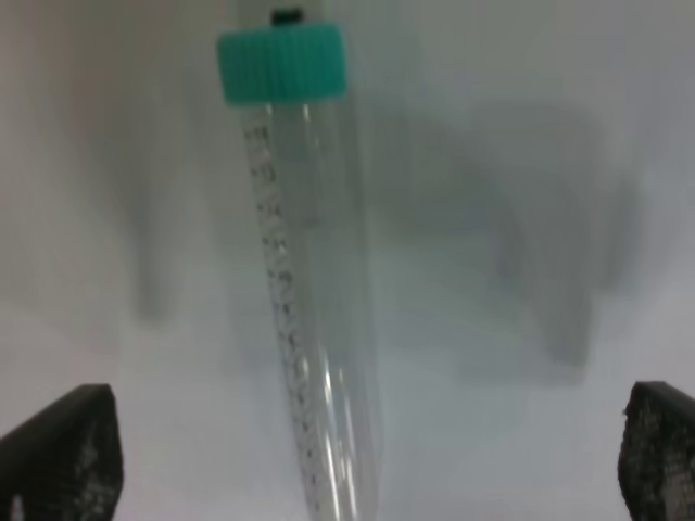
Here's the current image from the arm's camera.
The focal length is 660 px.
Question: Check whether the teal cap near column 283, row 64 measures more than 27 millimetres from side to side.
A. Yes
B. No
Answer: B.

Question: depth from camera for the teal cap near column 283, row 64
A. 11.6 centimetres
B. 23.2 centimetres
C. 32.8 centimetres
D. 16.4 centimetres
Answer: A.

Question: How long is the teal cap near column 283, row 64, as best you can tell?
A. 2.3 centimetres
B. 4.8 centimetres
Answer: A.

